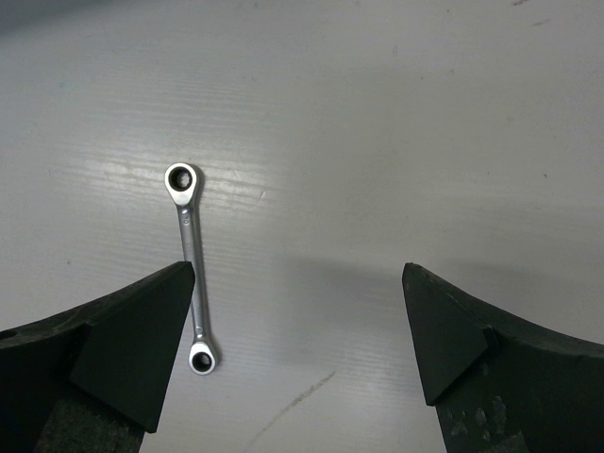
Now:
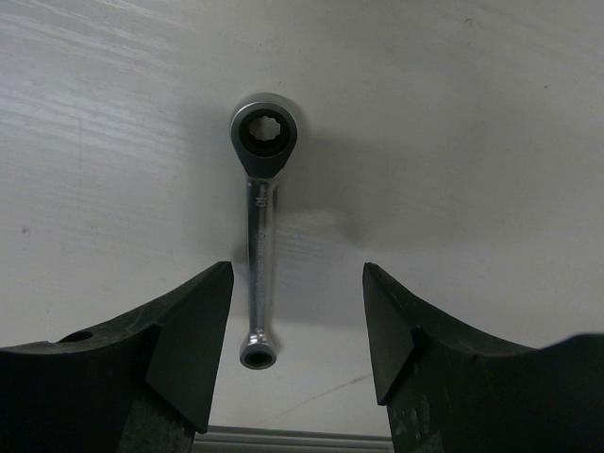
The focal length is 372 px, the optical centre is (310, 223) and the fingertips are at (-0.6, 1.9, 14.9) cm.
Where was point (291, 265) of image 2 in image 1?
[215, 272]
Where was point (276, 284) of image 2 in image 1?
[210, 290]
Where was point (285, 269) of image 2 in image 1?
[216, 276]
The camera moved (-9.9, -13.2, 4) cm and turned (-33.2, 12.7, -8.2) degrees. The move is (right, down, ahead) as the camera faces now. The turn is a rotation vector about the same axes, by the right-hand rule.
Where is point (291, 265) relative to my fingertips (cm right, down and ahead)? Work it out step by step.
In image 1: (215, 272)
Lens distortion: small
Corrected for the turn = (215, 272) rotated by (33.2, -12.7, 8.2) degrees = (111, 12)
Disparity in y = 12 - 265 = -253 px
Pixels from centre = 12 - 223 = -211 px
Depth = (focal length * move down - pixels from centre * move ahead) / disparity = (372 * (-13.2) - (-211) * 4) / (-253) = (-4910.4 - (-844)) / (-253) = -4066.4 / (-253) = 16.1 cm
Right of the camera = (x - centre x) * depth / focal length = (291 - 310) * 16.1 / 372 = -0.8 cm
Down from the camera = (y - centre y) * depth / focal length = (265 - 223) * 16.1 / 372 = 1.8 cm
Offset = (right, down, depth) - fingertips = (-0.8, 1.8, 16.1) - (-0.6, 1.9, 14.9) = (-0.2, -0.1, 1.2) cm
Is that point where the fingertips would close? maybe
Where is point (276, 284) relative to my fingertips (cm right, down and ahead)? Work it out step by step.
In image 1: (210, 290)
Lens distortion: small
Corrected for the turn = (210, 290) rotated by (33.2, -12.7, 8.2) degrees = (106, 35)
Disparity in y = 35 - 284 = -249 px
Pixels from centre = 35 - 223 = -188 px
Depth = (focal length * move down - pixels from centre * move ahead) / disparity = (372 * (-13.2) - (-188) * 4) / (-249) = (-4910.4 - (-752)) / (-249) = -4158.4 / (-249) = 16.7 cm
Right of the camera = (x - centre x) * depth / focal length = (276 - 310) * 16.7 / 372 = -1.5 cm
Down from the camera = (y - centre y) * depth / focal length = (284 - 223) * 16.7 / 372 = 2.7 cm
Offset = (right, down, depth) - fingertips = (-1.5, 2.7, 16.7) - (-0.6, 1.9, 14.9) = (-0.9, 0.8, 1.8) cm
Is that point where the fingertips would close? no
